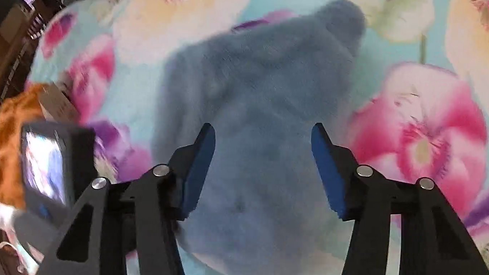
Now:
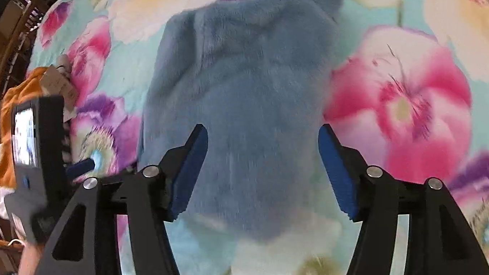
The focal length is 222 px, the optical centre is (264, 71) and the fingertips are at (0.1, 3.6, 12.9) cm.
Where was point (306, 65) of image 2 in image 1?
[323, 102]
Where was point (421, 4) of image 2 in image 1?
[443, 38]
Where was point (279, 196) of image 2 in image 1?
[290, 235]
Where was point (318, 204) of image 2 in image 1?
[335, 248]
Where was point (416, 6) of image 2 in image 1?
[438, 40]
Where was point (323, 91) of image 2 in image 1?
[342, 132]
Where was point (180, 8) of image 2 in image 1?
[190, 32]
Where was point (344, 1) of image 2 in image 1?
[365, 34]
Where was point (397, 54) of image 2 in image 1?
[418, 93]
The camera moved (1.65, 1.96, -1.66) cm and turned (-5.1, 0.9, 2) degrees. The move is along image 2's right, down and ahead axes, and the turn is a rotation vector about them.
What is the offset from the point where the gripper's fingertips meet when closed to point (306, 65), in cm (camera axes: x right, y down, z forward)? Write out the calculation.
In image 1: (323, 102)
Lens distortion: too large to triangulate
Depth by eye ≈ 19.0 cm
Right of the camera = (x − centre x) × depth / focal length = (306 − 264) × 19.0 / 222 = 3.6 cm
Down from the camera = (y − centre y) × depth / focal length = (65 − 71) × 19.0 / 222 = -0.5 cm
From the fingertips = (right, down, depth) − fingertips = (3.6, -0.5, 19.0) − (0.1, 3.6, 12.9) = (3.5, -4.1, 6.1) cm
Is that point where the fingertips would close? no
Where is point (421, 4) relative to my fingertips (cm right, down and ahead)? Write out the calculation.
In image 1: (443, 38)
Lens distortion: too large to triangulate
Depth by eye ≈ 22.8 cm
Right of the camera ≈ 20.7 cm
Down from the camera ≈ -8.8 cm
From the fingertips = (right, down, depth) − fingertips = (20.7, -8.8, 22.8) − (0.1, 3.6, 12.9) = (20.6, -12.4, 9.9) cm
Is that point where the fingertips would close? no
